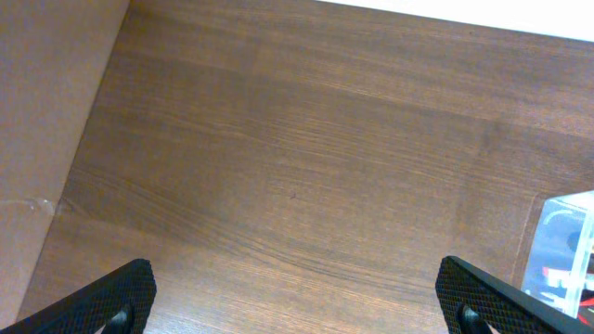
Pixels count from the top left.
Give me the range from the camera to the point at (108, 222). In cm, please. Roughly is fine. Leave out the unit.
45
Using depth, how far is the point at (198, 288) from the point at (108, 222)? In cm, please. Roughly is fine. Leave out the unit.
17
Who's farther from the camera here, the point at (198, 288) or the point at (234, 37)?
point at (234, 37)
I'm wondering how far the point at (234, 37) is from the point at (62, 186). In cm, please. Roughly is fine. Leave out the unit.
36
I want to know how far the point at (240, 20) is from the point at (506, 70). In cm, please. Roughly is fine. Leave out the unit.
42
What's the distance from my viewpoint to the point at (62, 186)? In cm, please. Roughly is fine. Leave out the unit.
47
